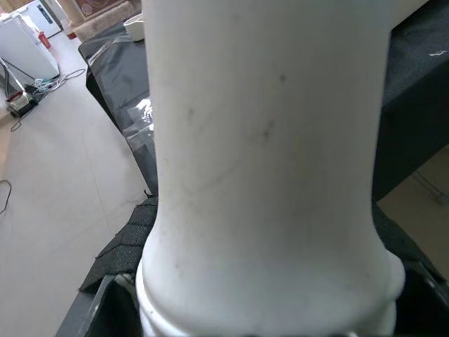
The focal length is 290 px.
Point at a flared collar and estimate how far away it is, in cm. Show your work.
Location: (270, 295)
Opposite edges: (157, 168), (372, 168)
Apparent span = 372 - 157 = 215 px
Physical span ≈ 4.5 cm
Depth = focal length · physical span / apparent span = 290 · 4.5 / 215 = 6.1 cm
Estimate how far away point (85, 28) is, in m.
1.08
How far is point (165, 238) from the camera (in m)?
0.06
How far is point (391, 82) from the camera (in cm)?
22.3
